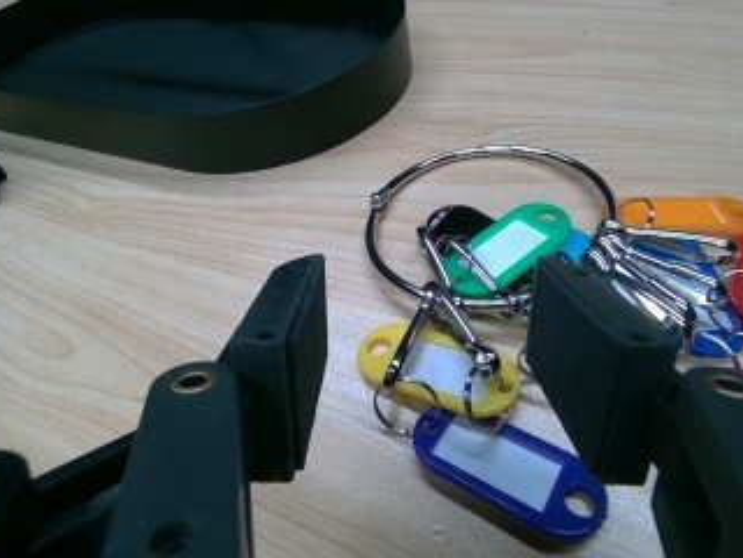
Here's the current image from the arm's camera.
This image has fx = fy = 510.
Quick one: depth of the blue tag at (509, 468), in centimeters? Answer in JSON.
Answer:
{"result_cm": 12.1}
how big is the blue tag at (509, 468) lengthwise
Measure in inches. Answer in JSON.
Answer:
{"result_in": 1.9}
